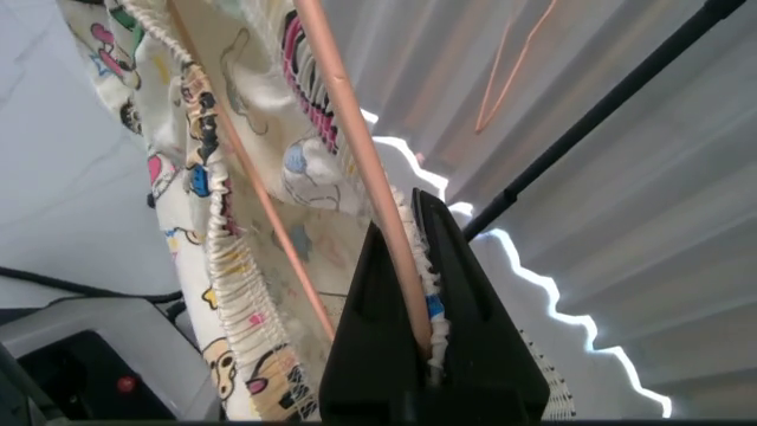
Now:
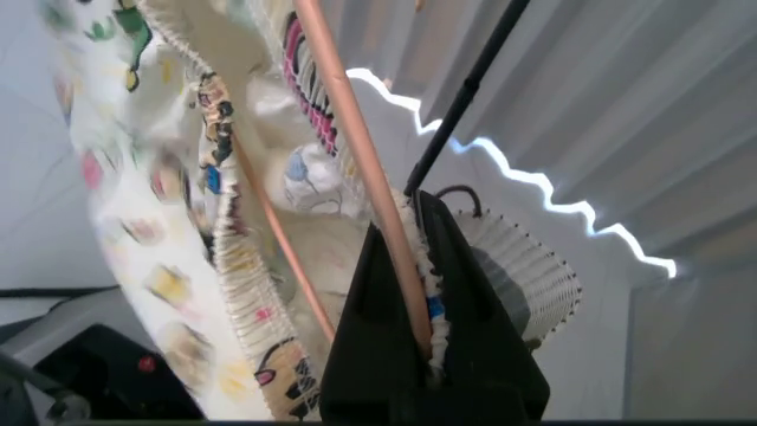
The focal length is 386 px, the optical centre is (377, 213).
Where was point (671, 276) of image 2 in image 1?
[665, 414]
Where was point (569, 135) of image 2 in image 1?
[585, 249]
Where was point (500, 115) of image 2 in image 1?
[522, 214]
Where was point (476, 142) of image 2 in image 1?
[493, 232]
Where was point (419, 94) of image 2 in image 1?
[448, 174]
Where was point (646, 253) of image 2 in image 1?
[642, 384]
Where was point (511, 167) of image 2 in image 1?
[522, 265]
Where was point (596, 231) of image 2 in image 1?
[596, 349]
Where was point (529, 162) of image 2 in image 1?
[540, 265]
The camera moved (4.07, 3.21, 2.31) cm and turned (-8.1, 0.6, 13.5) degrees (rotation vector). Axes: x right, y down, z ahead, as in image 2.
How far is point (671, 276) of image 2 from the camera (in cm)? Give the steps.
In image 1: (665, 414)
Lens distortion: small
Corrected for the turn = (665, 414) rotated by (8.1, -0.6, -13.5) degrees = (676, 282)
Parallax in y = 282 − 276 = 6 px, too small to triangulate
Depth by eye ≈ 134.8 cm
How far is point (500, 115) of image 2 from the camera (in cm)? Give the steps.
In image 1: (522, 214)
Lens distortion: small
Corrected for the turn = (522, 214) rotated by (8.1, -0.6, -13.5) degrees = (509, 126)
Parallax in y = 126 − 115 = 11 px
Pixels from centre = 126 − 213 = -87 px
Depth = (focal length × move down − pixels from centre × move ahead) / parallax = (386 × 3.21 − (-87) × 2.31) / 11 = (1239.06 − (-200.97)) / 11 = 1440.03 / 11 = 130.9 cm
